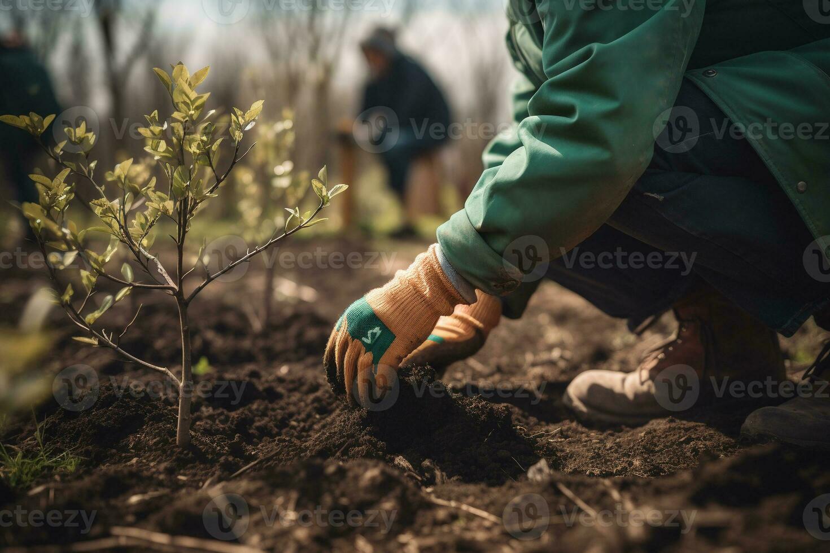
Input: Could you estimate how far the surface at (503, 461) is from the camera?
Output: 90.6 centimeters
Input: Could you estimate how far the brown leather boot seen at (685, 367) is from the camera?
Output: 110.0 centimeters
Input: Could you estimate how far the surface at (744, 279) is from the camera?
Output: 96.9 centimeters
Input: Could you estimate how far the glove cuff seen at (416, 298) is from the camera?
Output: 92.0 centimeters
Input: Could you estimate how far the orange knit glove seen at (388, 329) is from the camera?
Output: 92.2 centimeters
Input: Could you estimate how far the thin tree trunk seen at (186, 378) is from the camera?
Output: 89.0 centimeters
